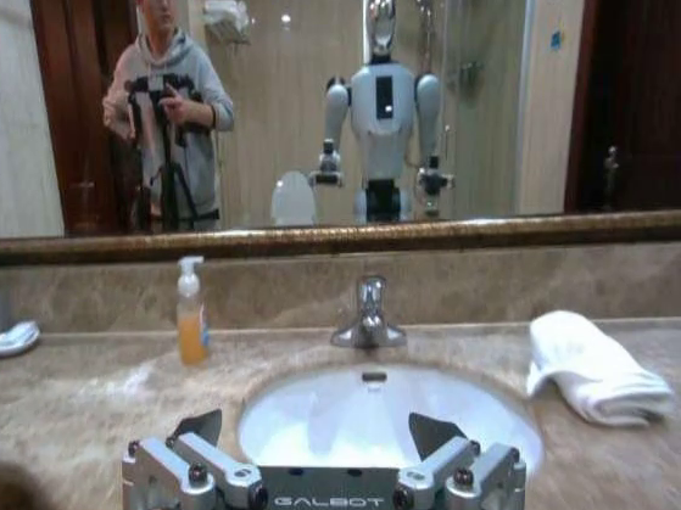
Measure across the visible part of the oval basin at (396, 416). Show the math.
Actual span ≈ 44.4 cm
Endpoints: (242, 412), (534, 421)
Span in the image = √((534 − 242)² + (421 − 412)²) = 292 px
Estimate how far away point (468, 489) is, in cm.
11.3
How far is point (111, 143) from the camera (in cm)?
203.9
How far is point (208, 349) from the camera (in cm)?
80.9
